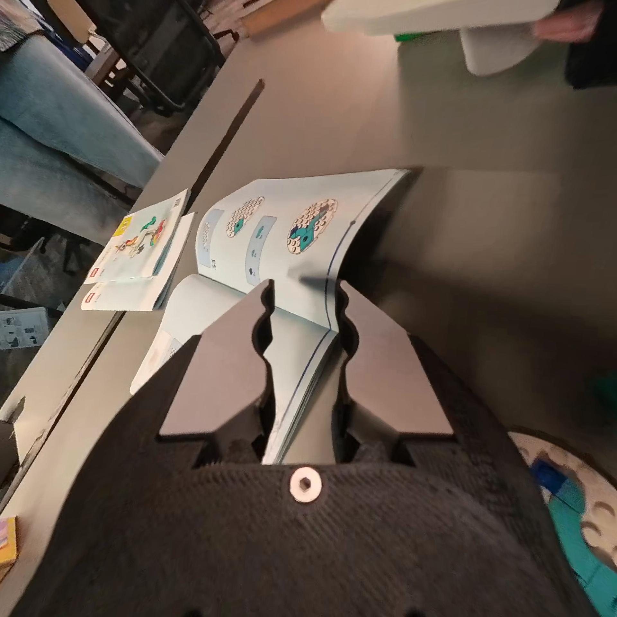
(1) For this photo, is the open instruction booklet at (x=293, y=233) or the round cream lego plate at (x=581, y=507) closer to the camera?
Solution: round cream lego plate
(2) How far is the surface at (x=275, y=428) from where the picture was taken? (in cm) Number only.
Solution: 15.5
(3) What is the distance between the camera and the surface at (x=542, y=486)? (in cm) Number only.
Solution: 9.4
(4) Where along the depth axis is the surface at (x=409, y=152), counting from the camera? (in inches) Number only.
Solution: 7.4
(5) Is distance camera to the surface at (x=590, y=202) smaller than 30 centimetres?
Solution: Yes.
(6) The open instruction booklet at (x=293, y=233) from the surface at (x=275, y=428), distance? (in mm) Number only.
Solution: 126
